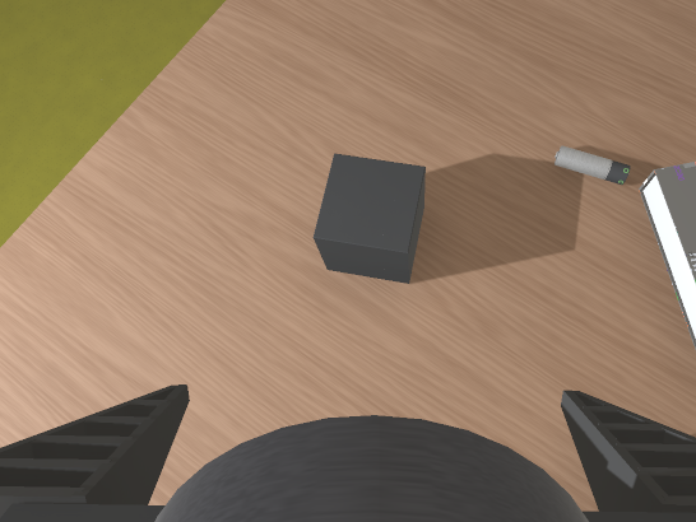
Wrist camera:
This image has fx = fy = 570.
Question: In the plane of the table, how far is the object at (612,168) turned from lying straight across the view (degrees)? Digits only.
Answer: 22

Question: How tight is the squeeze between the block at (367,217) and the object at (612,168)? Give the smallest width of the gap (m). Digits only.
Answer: 0.099

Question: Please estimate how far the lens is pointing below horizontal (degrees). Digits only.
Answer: 68

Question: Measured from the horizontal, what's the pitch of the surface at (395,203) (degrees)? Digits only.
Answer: 0

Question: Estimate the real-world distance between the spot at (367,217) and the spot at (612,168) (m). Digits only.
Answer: 0.183

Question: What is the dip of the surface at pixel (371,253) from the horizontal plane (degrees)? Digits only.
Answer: 90

